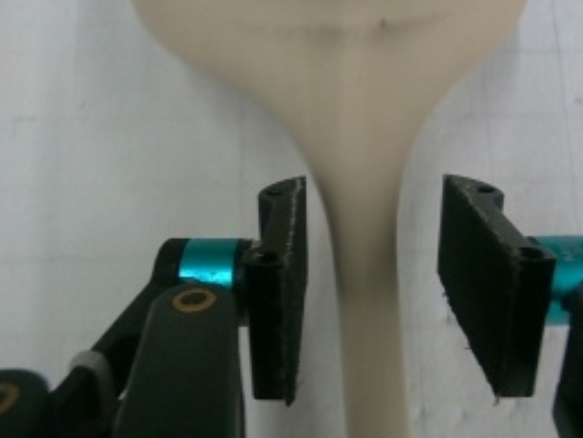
Please give distance of point (255, 307) from point (69, 87).
(1) 5.8 cm
(2) 20.0 cm
(3) 37.0 cm
(4) 10.8 cm
4
need distance point (382, 191) to point (241, 37)
(1) 8.0 cm
(2) 3.8 cm
2
Quick one: depth of point (255, 307)?
(1) 33.6 cm
(2) 15.4 cm
(3) 7.0 cm
(4) 3.2 cm
3
